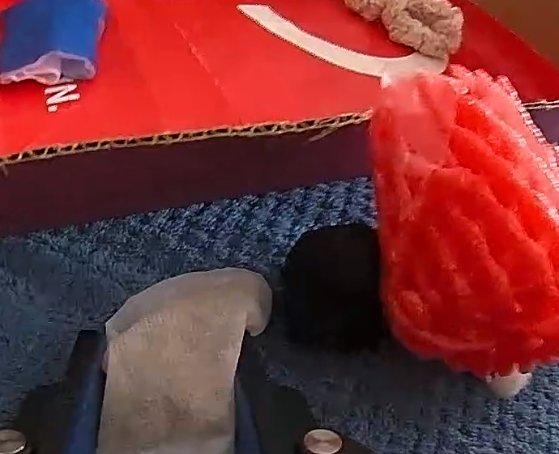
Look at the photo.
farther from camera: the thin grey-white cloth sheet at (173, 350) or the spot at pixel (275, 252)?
spot at pixel (275, 252)
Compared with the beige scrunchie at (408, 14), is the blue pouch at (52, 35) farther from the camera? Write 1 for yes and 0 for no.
0
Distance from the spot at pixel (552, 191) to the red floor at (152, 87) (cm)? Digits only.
14.6
